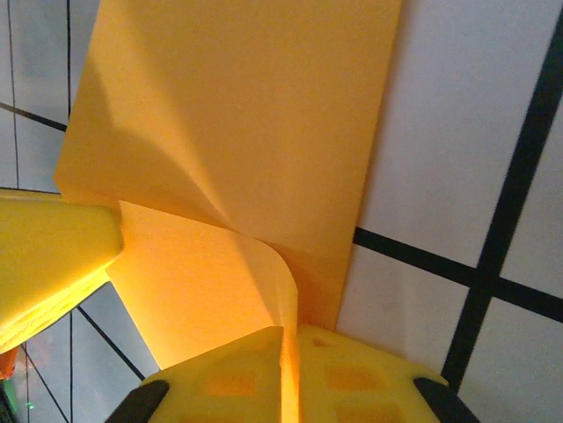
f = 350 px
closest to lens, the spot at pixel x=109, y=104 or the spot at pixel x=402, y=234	The spot at pixel x=402, y=234
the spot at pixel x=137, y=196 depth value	0.123 metres
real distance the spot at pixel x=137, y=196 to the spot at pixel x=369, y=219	0.084 metres
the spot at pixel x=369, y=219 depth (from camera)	0.078 metres
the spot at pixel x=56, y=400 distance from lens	0.253 metres
